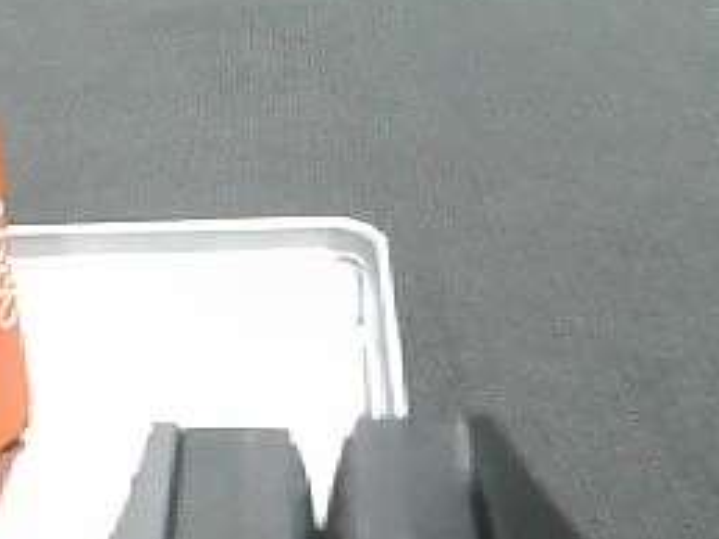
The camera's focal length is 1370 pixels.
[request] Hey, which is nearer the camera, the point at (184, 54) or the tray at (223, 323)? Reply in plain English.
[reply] Depth-wise, of the point at (184, 54) and the tray at (223, 323), the nearer is the tray at (223, 323).
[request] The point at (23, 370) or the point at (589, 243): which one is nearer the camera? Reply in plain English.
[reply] For the point at (23, 370) versus the point at (589, 243), closer to the camera is the point at (23, 370).
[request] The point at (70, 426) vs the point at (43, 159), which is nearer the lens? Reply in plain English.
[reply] Of the point at (70, 426) and the point at (43, 159), the camera is closer to the point at (70, 426).
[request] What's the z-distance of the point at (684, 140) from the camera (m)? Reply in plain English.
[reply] The z-distance from the camera to the point at (684, 140) is 0.491 m.
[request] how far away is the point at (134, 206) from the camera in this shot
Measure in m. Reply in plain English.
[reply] The range from the camera to the point at (134, 206) is 0.452 m.
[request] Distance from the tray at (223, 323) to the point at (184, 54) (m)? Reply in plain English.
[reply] A straight line from the point at (184, 54) to the tray at (223, 323) would be 0.212 m long.
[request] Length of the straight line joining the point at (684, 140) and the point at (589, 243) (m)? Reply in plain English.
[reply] The real-world distance between the point at (684, 140) and the point at (589, 243) is approximately 0.086 m.
